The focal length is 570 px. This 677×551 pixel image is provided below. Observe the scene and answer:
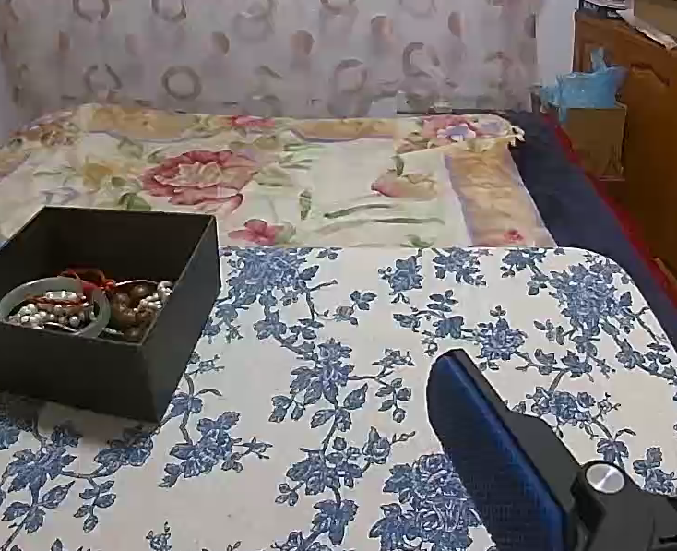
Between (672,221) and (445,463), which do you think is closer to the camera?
(445,463)

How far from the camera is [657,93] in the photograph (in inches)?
59.38

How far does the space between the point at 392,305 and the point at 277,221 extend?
69.0 cm

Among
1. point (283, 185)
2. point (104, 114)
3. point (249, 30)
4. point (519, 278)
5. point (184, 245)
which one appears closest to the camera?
point (184, 245)

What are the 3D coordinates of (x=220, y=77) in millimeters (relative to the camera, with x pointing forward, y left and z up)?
(2077, 441, 768)

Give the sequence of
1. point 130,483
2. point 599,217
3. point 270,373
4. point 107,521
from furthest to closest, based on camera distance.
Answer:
point 599,217, point 270,373, point 130,483, point 107,521

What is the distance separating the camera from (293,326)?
352 mm

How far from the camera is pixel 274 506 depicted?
0.804 ft

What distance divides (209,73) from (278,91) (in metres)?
0.278

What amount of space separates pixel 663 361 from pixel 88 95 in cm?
228.7

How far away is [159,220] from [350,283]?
13.5cm

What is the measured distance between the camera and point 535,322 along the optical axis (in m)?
0.354

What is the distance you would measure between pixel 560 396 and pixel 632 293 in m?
0.125

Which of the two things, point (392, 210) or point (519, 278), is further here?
point (392, 210)

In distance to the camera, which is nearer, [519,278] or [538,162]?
[519,278]

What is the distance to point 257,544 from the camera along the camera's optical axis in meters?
0.227

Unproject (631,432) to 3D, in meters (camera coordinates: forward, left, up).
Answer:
(0.276, -0.165, -0.088)

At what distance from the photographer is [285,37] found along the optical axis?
200.9 centimetres

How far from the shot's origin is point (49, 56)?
1.977 meters

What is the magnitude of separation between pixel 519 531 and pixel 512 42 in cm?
223.5

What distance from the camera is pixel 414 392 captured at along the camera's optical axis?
30.7 cm

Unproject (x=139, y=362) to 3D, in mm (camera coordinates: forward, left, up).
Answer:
(252, 91, -42)

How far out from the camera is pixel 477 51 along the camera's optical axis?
2.036 metres
